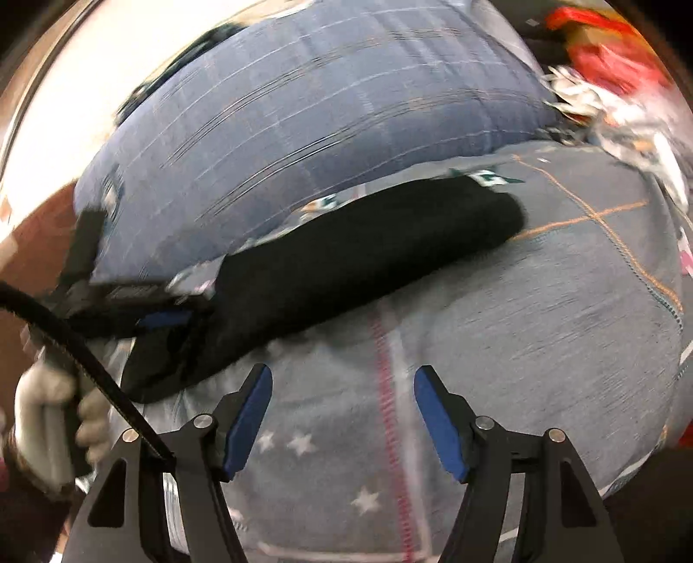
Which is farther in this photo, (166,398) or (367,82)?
(367,82)

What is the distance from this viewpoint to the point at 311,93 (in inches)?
14.42

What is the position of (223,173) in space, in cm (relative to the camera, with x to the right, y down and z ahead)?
(-22.9, -24.0, 43.4)

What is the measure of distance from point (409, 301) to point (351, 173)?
32.5 cm

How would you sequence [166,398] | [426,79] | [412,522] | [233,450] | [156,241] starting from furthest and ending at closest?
[156,241] → [426,79] → [166,398] → [412,522] → [233,450]

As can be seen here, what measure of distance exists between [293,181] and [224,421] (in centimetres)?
44.9

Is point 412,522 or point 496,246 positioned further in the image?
point 496,246

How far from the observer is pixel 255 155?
1.377 feet

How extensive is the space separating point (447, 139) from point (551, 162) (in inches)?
7.83

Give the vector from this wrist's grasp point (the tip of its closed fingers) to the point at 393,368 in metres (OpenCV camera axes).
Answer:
(0.032, 0.010, 0.041)

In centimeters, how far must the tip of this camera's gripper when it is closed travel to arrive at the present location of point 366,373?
5.1

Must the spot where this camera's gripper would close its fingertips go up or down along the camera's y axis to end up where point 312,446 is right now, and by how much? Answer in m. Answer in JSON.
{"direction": "down", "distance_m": 0.062}

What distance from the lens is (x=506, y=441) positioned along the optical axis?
0.062 metres

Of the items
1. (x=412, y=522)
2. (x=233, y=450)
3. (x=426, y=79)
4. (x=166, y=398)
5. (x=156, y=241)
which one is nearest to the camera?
(x=233, y=450)

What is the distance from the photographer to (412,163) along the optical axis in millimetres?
418

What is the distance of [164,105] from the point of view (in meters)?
0.367

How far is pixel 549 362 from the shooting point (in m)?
0.124

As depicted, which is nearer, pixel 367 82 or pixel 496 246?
pixel 496 246

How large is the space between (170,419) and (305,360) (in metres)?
0.177

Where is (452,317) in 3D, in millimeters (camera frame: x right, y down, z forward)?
(77, 14, 176)

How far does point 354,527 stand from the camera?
0.114m

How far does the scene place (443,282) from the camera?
0.652ft

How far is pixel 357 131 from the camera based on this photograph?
393 mm

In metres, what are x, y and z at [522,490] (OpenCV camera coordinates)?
(0.094, 0.100, 0.087)

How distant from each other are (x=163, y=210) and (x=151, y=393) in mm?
418

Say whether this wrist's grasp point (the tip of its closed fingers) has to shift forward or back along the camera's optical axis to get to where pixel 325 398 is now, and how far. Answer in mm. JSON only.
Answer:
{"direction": "forward", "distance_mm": 47}

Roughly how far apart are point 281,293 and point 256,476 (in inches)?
5.81
